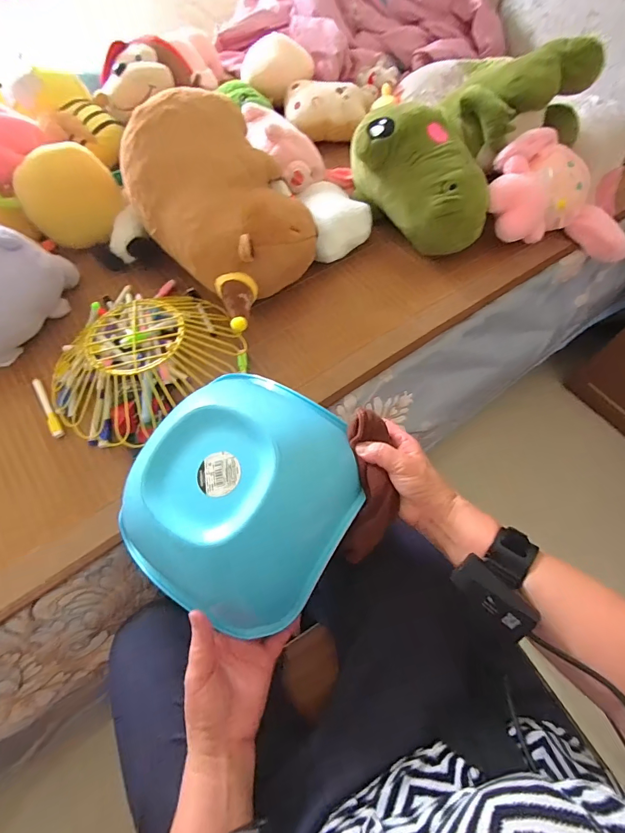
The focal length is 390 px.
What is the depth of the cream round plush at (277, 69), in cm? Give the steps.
Edge pixels: (259, 39), (311, 80)
Physical size ≈ 14.8 cm
Apparent size = √((311 - 259)² + (80 - 39)²) = 66 px
Depth = focal length × physical size / apparent size = 390 × 14.8 / 66 = 87.5 cm
